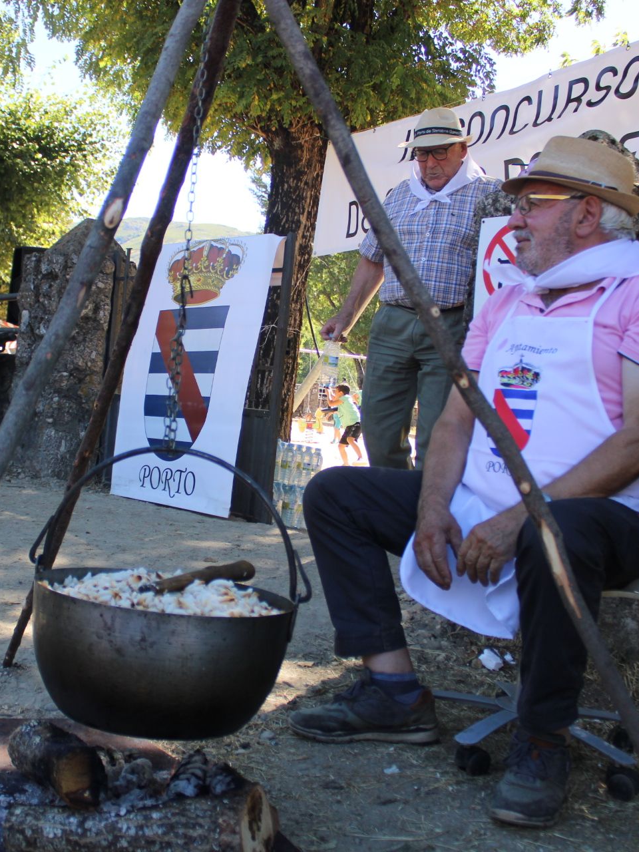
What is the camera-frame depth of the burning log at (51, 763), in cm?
200.6
